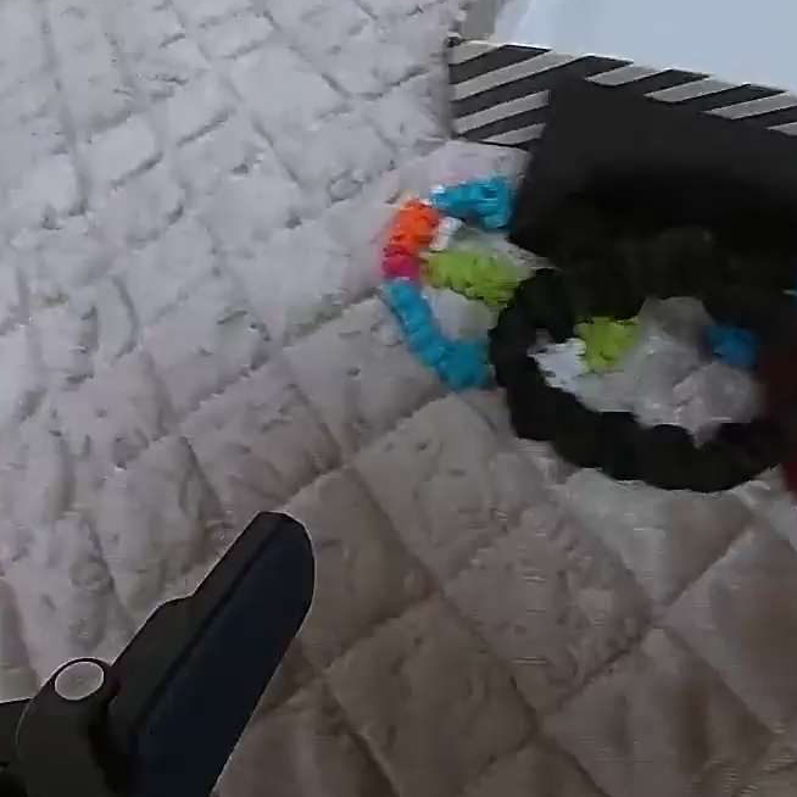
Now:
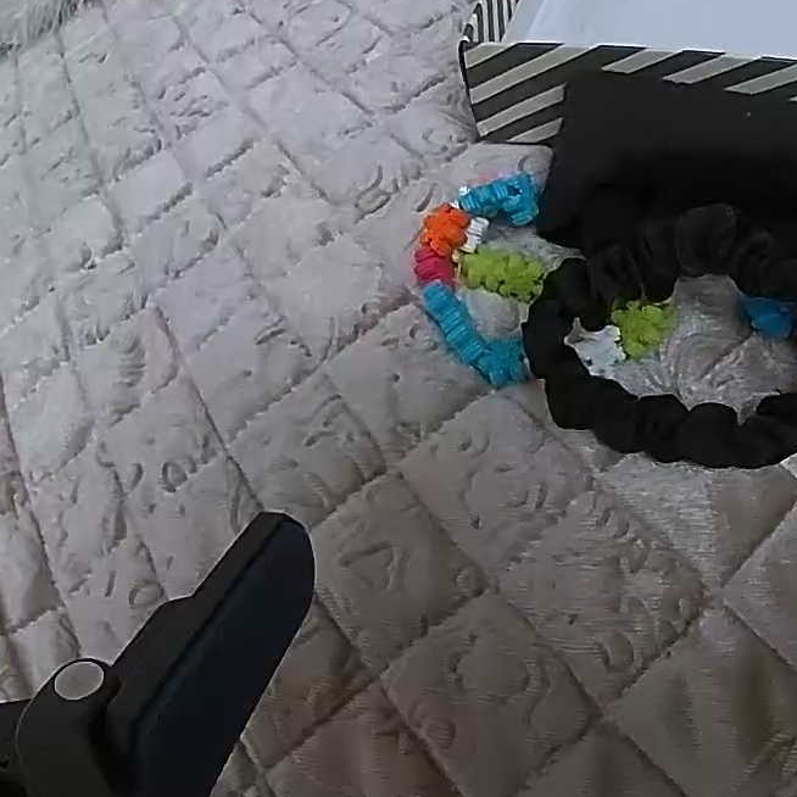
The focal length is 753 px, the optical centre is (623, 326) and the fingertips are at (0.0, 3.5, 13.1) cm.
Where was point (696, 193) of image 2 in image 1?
[671, 212]
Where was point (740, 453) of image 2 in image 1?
[695, 477]
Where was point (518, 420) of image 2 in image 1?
[475, 425]
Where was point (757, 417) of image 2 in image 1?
[715, 442]
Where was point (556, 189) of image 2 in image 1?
[531, 195]
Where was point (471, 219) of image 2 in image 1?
[442, 218]
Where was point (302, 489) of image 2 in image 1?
[255, 476]
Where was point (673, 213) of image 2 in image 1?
[648, 232]
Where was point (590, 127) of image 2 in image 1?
[570, 135]
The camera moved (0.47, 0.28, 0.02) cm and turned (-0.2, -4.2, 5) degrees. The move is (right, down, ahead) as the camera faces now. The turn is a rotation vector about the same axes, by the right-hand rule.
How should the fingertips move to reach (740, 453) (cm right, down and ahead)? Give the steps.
Same point in image 1: (695, 477)
Lens distortion: small
Without the rotation = (695, 477) rotated by (0.2, 4.2, -5) degrees = (764, 466)
Disparity in x = 764 − 740 = 24 px
Pixels from centre = 764 − 623 = 141 px
Depth = (focal length × move right − pixels from centre × move ahead) ÷ disparity = (753 × 0.47 − 141 × 0.02) ÷ 24 = (353.91 − 2.82) ÷ 24 = 351.09 ÷ 24 = 14.6 cm
Right of the camera = (x − centre x) × depth ÷ focal length = (740 − 623) × 14.6 ÷ 753 = 2.3 cm
Down from the camera = (y − centre y) × depth ÷ focal length = (453 − 326) × 14.6 ÷ 753 = 2.5 cm
From the fingertips = (right, down, depth) − fingertips = (2.3, 2.5, 14.6) − (0.0, 3.5, 13.1) = (2.3, -1.0, 1.5) cm
Between the fingers? no
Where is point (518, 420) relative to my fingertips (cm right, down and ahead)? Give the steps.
Same point in image 1: (475, 425)
Lens distortion: small
Without the rotation = (475, 425) rotated by (0.2, 4.2, -5) degrees = (541, 431)
Disparity in x = 541 − 518 = 23 px
Pixels from centre = 541 − 623 = -82 px
Depth = (focal length × move right − pixels from centre × move ahead) ÷ disparity = (753 × 0.47 − (-82) × 0.02) ÷ 23 = (353.91 − (-1.64)) ÷ 23 = 355.55 ÷ 23 = 15.5 cm
Right of the camera = (x − centre x) × depth ÷ focal length = (518 − 623) × 15.5 ÷ 753 = -2.2 cm
Down from the camera = (y − centre y) × depth ÷ focal length = (420 − 326) × 15.5 ÷ 753 = 1.9 cm
From the fingertips = (right, down, depth) − fingertips = (-2.2, 1.9, 15.5) − (0.0, 3.5, 13.1) = (-2.2, -1.6, 2.4) cm
Between the fingers? no
